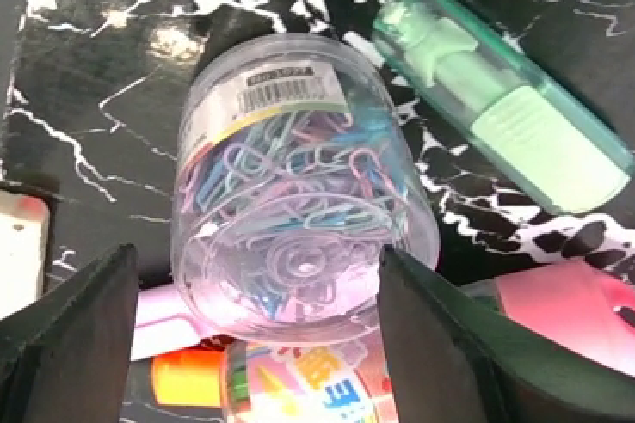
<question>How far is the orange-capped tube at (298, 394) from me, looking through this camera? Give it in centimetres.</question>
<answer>21.1</answer>
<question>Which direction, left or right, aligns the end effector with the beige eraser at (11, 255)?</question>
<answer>left</answer>
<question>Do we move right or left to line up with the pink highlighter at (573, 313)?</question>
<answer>right</answer>
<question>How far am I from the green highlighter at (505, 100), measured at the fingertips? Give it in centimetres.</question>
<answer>7.6</answer>
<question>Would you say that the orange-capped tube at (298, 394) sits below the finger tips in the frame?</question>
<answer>yes</answer>
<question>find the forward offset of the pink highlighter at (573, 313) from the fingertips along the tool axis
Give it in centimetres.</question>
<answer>1.3</answer>
